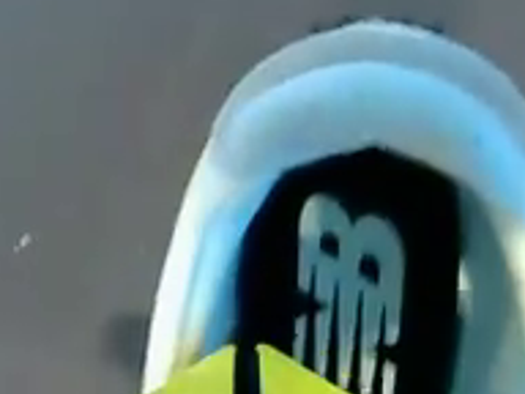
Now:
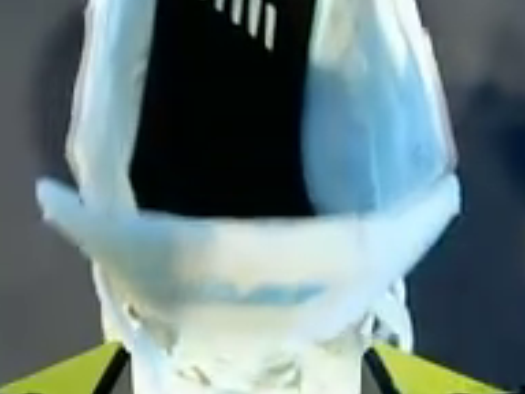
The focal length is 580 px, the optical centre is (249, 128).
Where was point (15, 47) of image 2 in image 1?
[74, 359]
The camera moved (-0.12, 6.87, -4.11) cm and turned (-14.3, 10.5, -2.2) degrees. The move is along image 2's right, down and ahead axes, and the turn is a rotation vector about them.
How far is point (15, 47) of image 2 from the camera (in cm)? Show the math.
In image 1: (74, 359)
Lens distortion: too large to triangulate
Estimated depth ~ 23.9 cm
